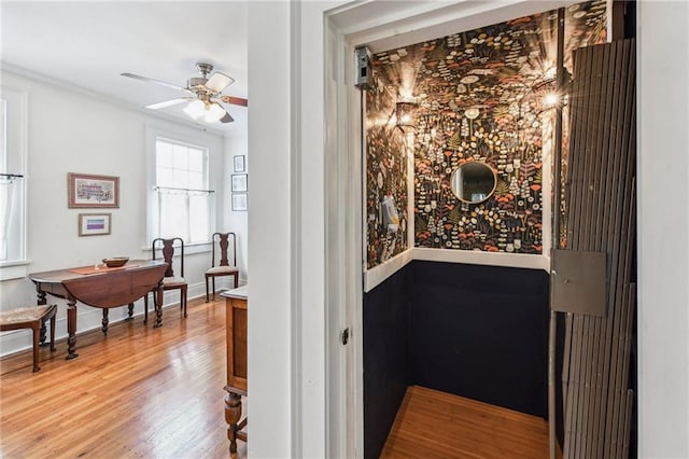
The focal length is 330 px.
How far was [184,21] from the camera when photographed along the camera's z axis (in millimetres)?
2133

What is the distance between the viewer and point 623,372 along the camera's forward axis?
3.27 feet

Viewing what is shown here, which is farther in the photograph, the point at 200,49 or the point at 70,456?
the point at 200,49

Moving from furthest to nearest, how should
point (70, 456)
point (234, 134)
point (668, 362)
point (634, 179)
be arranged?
point (234, 134) > point (70, 456) > point (634, 179) > point (668, 362)

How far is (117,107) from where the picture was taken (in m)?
3.83

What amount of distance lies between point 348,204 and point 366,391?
36.0 inches

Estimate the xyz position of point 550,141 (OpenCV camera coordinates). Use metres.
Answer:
(1.23, -0.52, 1.98)

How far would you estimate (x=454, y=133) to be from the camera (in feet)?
7.64

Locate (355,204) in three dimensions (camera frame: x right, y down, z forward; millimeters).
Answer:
(41, -91, 1195)

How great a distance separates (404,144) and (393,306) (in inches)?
43.1

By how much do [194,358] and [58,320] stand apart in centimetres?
160

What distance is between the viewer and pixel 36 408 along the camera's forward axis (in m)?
2.20

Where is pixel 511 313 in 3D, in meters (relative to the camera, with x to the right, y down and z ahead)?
(1.09, 0.54, 2.17)

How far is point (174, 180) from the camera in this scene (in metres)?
4.63

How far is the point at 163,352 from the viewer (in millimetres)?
3076

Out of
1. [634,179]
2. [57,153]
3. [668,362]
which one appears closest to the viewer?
[668,362]

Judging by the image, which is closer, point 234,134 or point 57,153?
point 57,153

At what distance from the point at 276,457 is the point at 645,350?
1.01 metres

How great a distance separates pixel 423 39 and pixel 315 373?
1.07m

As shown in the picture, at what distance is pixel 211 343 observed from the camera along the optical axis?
330cm

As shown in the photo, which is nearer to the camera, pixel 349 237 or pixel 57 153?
pixel 349 237

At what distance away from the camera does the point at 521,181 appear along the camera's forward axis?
2158 mm

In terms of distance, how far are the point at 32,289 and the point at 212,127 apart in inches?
115
